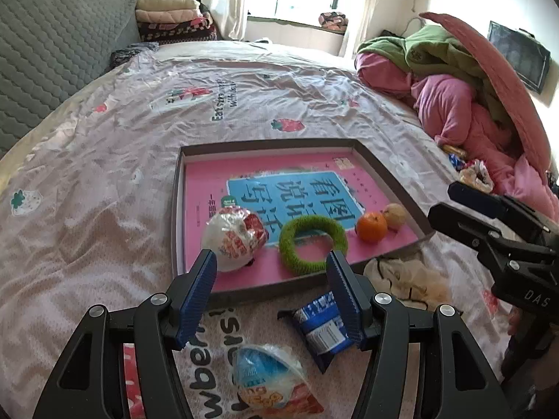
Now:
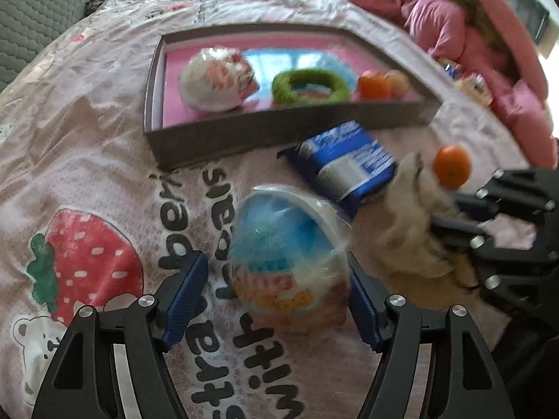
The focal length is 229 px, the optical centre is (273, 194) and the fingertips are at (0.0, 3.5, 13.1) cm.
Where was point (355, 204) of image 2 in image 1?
[330, 357]
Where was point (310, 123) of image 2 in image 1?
[307, 284]
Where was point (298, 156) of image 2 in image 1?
[293, 319]
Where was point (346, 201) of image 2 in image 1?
[324, 355]
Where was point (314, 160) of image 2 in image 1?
[304, 326]
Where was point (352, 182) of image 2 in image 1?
[329, 345]
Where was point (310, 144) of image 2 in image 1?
[302, 313]
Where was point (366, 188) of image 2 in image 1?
[340, 347]
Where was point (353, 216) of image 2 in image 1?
[327, 363]
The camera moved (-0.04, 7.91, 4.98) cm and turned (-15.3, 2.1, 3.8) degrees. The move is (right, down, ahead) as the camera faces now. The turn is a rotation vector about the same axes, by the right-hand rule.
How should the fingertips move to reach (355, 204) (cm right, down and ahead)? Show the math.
Same point in image 1: (330, 357)
Lens distortion: too large to triangulate
Estimated depth ≈ 12.6 cm
Right of the camera ≈ 4.8 cm
Down from the camera ≈ 0.6 cm
Offset = (right, down, depth) - fingertips = (4.8, 0.6, 12.6) - (0.0, 3.5, 13.1) = (4.8, -2.9, -0.5) cm
Between the fingers? no
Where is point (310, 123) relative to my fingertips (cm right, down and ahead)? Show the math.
Same point in image 1: (307, 284)
Lens distortion: too large to triangulate
Estimated depth ≈ 16.5 cm
Right of the camera ≈ 2.8 cm
Down from the camera ≈ -5.4 cm
Offset = (right, down, depth) - fingertips = (2.8, -5.4, 16.5) - (0.0, 3.5, 13.1) = (2.8, -8.9, 3.4) cm
Between the fingers? no
